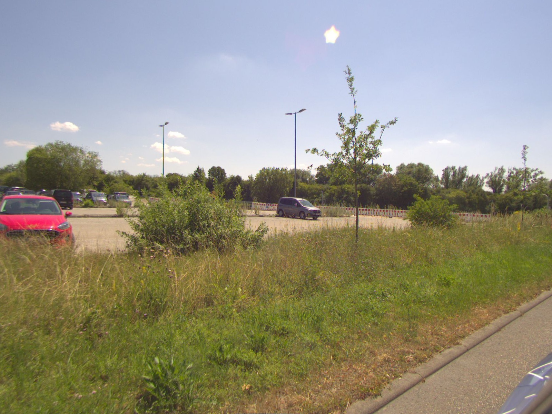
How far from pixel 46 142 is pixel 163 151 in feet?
66.7

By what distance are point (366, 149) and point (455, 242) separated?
3.72 meters

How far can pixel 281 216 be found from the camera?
2935 centimetres

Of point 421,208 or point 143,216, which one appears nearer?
point 143,216

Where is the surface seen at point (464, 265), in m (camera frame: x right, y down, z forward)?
(4.27, 1.27, 7.93)

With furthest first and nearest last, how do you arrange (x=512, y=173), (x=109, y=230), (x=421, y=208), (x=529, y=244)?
(x=512, y=173) → (x=421, y=208) → (x=109, y=230) → (x=529, y=244)

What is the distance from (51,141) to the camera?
1974 inches

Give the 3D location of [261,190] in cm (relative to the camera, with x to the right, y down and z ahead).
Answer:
(-272, -288, 6177)

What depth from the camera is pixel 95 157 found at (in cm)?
5155

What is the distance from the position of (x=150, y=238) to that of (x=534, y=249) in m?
11.2

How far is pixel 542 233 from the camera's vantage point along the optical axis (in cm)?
1405

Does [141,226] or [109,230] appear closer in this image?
[141,226]

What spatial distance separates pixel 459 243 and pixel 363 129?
173 inches

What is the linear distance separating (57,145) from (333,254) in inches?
2188

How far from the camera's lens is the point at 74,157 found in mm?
49366

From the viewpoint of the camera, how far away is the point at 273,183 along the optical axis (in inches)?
2427

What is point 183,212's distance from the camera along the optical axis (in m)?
8.22

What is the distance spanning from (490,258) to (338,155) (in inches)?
184

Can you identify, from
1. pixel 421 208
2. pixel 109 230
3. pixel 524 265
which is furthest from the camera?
pixel 421 208

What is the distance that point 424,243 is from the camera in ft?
28.5

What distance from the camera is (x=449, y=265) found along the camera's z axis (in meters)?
7.69

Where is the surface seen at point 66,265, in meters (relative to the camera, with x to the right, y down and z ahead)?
(-3.76, 1.02, 6.02)

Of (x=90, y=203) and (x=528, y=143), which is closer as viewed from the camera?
(x=528, y=143)
